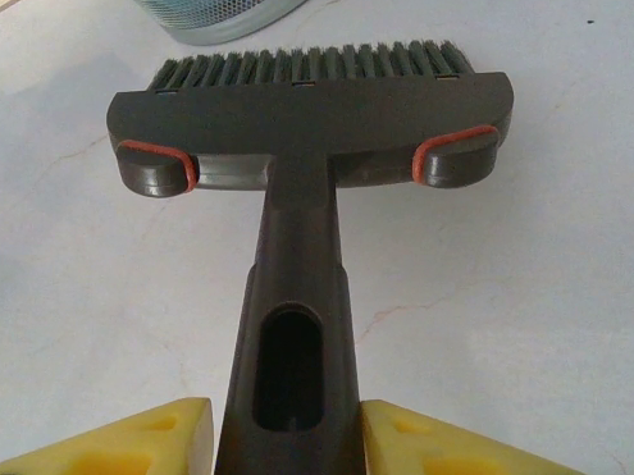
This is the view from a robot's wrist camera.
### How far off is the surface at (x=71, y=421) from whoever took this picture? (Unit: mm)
approx. 273 mm

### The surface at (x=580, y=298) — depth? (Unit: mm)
approx. 187 mm

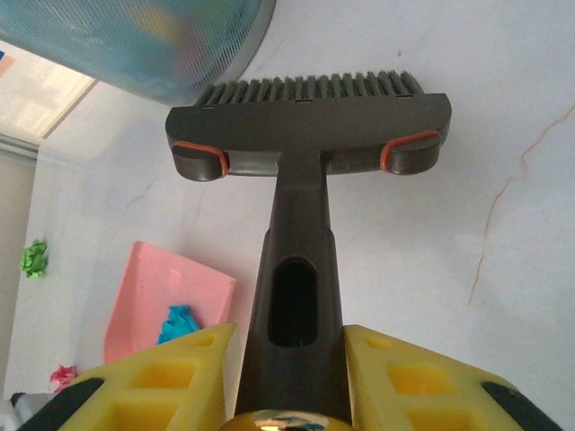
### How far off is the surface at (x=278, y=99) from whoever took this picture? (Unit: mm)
approx. 193 mm

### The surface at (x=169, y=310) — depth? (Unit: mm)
approx. 344 mm

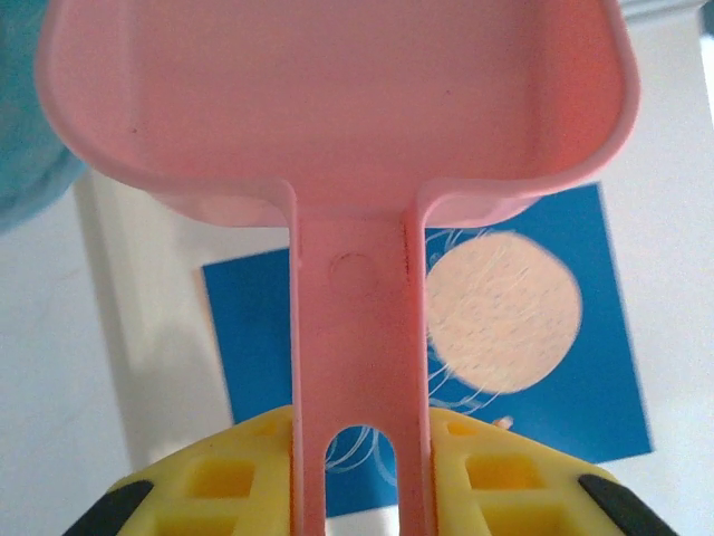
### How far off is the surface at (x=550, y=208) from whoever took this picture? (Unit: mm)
approx. 658 mm

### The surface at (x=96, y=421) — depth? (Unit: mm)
approx. 552 mm

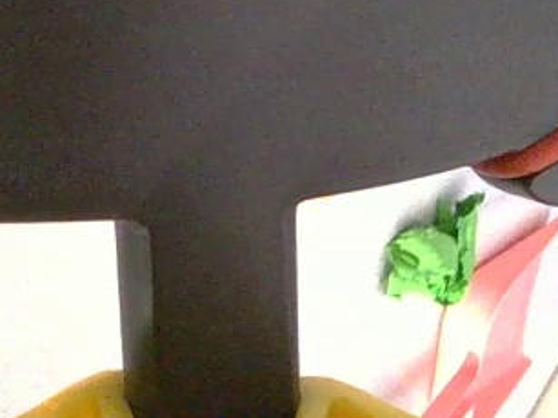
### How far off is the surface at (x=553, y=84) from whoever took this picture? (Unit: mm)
approx. 77 mm

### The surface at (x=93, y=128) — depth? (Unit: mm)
approx. 64 mm

